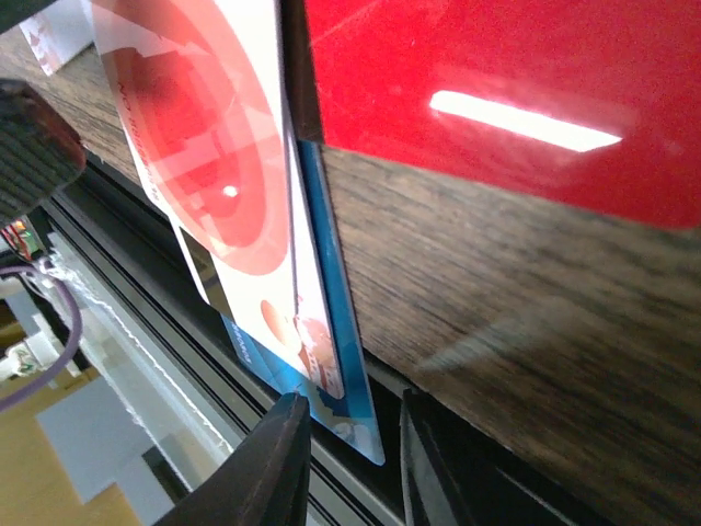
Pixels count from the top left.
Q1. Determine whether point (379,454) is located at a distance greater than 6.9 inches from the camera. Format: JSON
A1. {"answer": false}

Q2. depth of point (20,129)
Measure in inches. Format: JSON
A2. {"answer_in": 2.0}

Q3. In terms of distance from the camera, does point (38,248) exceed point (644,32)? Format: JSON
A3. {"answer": true}

